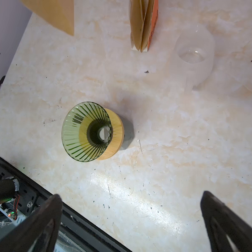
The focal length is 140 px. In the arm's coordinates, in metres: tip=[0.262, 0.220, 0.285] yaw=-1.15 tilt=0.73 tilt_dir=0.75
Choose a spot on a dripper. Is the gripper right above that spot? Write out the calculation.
Dripper: at (86, 130)
Spot straight below the gripper: (159, 165)
Gap right in the picture ≈ -0.135 m
Gap up in the picture ≈ 0.070 m
Picture right, in the arm's axes = (cos(yaw), sin(yaw)) = (cos(-1.15), sin(-1.15)) = (0.408, -0.913)
Picture up, in the arm's axes = (-sin(yaw), cos(yaw)) = (0.913, 0.408)
Move = gap right × picture right + gap up × picture up = -0.135 × (0.408, -0.913) + 0.070 × (0.913, 0.408) = (0.009, 0.152) m
Goal = tip + move = (0.262, 0.220) + (0.009, 0.152) = (0.271, 0.372) m
Distance to move = √(0.009² + 0.152²) = 0.152 m
Lined up (within 0.02 m)? 0.152 ≥ 0.02, so no
